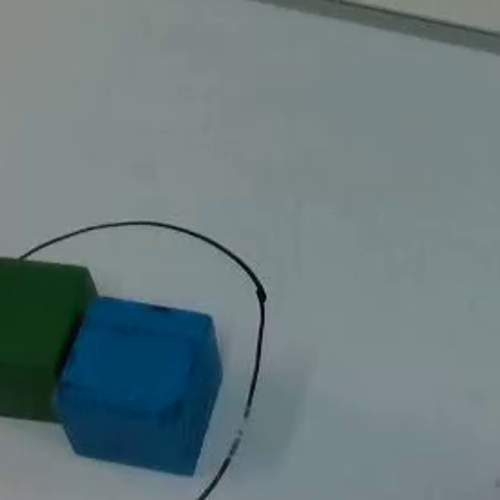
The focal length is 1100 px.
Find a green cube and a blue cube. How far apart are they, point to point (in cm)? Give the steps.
Green cube: pixel (9, 326), depth ≈ 43.0 cm
Blue cube: pixel (138, 384), depth ≈ 41.2 cm
Offset in the image plane ≈ 5.6 cm
Depth offset = 43.0 - 41.2 = 1.8 cm
Distance = √(offset in the image plane² + depth offset²) = √(5.6² + 1.8²) = 5.9 cm
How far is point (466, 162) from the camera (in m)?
0.544
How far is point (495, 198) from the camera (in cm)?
52.9
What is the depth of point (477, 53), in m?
0.590
